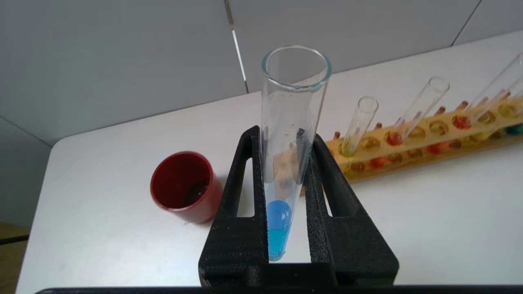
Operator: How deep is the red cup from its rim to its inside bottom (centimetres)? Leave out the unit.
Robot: 8.6
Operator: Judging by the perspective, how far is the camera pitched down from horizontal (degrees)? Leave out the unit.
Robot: 60
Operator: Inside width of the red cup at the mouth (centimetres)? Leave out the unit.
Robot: 7.5
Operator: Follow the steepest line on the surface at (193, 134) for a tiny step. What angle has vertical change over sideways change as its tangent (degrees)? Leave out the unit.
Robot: 0
